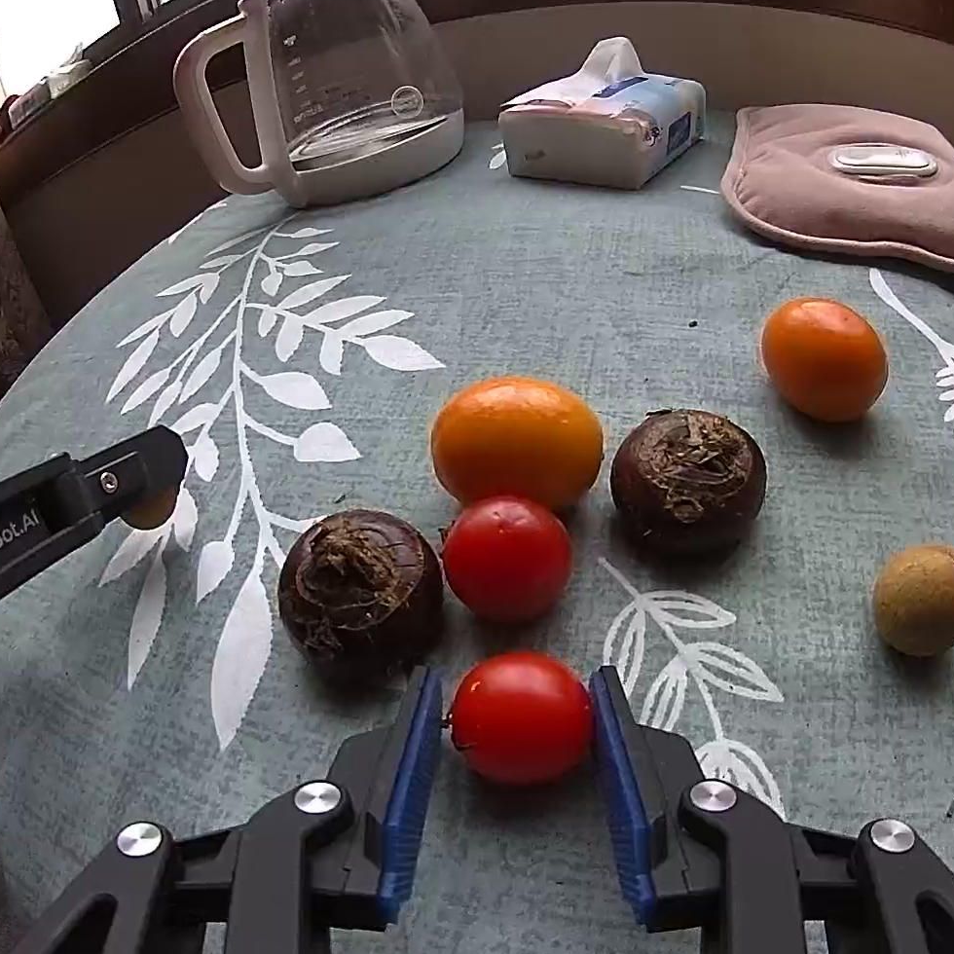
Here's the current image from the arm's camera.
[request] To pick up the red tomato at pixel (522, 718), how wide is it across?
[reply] About 27 mm
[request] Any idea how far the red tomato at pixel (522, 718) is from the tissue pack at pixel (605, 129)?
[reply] About 311 mm
